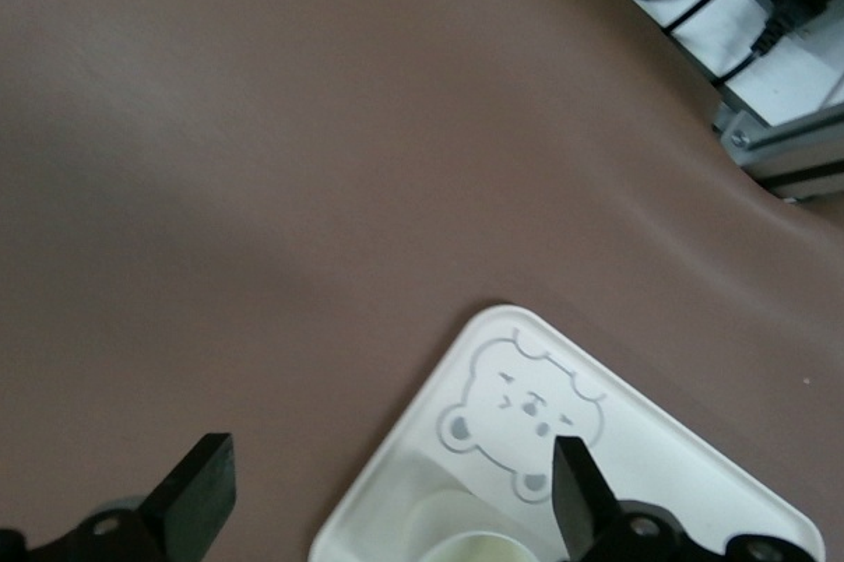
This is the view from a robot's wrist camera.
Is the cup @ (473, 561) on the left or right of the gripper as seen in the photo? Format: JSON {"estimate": "right"}
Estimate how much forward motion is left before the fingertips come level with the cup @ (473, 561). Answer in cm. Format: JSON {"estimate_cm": 15.7}
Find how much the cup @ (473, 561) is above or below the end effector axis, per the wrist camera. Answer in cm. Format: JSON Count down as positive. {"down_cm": 13.8}
